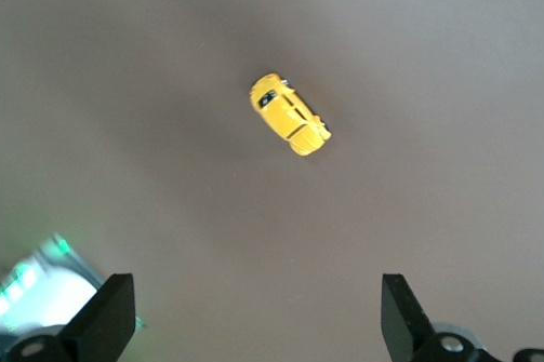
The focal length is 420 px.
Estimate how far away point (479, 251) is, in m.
0.528
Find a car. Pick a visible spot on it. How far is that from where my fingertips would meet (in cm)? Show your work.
Where the fingertips would meet: at (259, 281), depth ≈ 16.4 cm
Car: at (276, 102), depth ≈ 46.8 cm
Forward = object depth − fingertip depth = 46.8 − 16.4 = 30.4 cm
Right of the fingertips ≈ 0.0 cm
Down from the fingertips ≈ -8.6 cm
Total distance = √(forward² + right² + down²) = √(30.4² + 0.0² + (-8.6)²) = 31.6 cm
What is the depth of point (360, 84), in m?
0.482
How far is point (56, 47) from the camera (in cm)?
52.4
